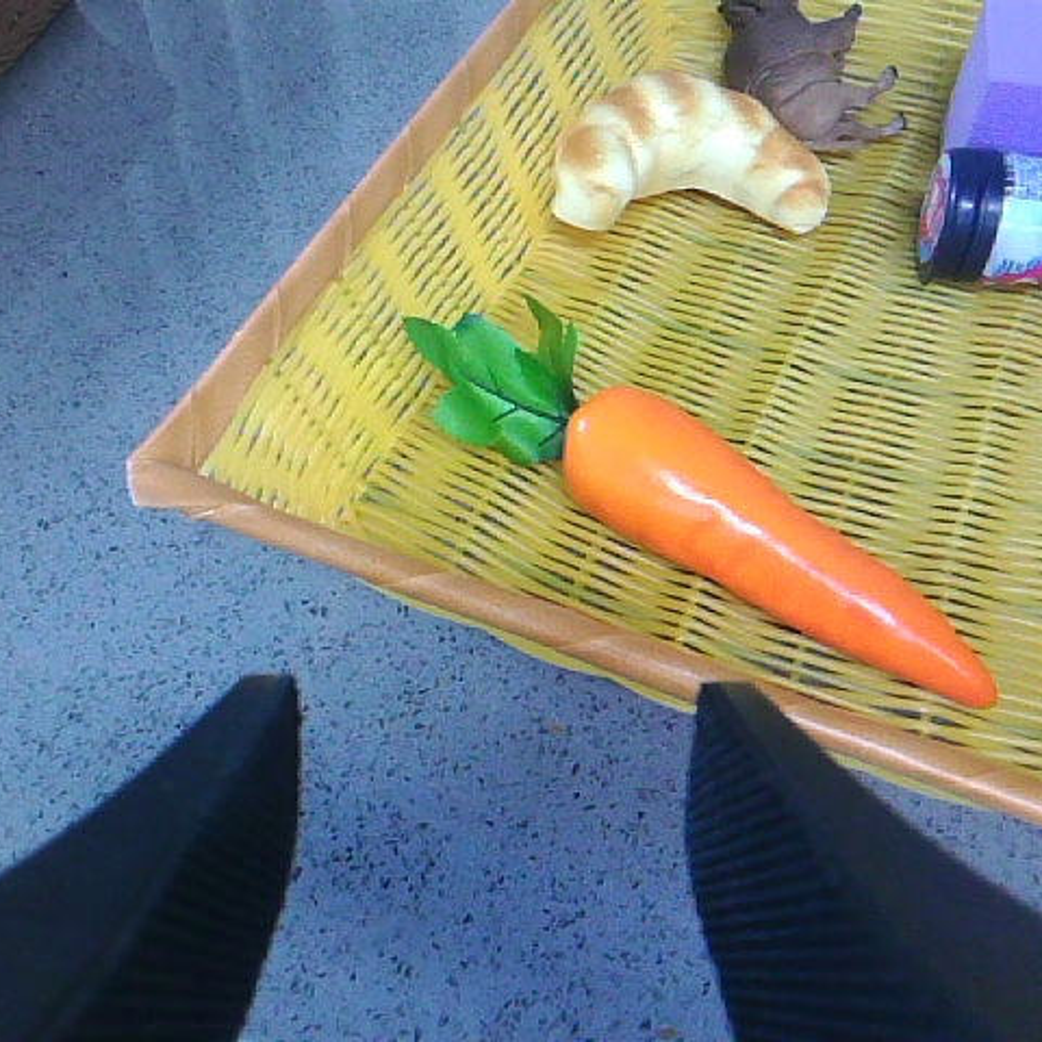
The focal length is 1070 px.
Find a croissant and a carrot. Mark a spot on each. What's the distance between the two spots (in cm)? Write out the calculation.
Croissant: at (669, 131), depth: about 39.4 cm
Carrot: at (650, 472), depth: about 30.9 cm
Gap in the image plane: about 12.8 cm
Depth gap = 39.4 - 30.9 = 8.5 cm
Total distance = sqrt(gap in the image plane^2 + depth gap^2) = sqrt(12.8^2 + 8.5^2) = 15.4 cm
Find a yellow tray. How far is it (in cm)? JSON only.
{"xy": [997, 439], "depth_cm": 36.0}
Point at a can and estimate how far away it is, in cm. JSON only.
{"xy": [1008, 218], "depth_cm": 37.4}
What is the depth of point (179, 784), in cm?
8.8
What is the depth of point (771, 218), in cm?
41.3
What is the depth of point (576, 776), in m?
0.30
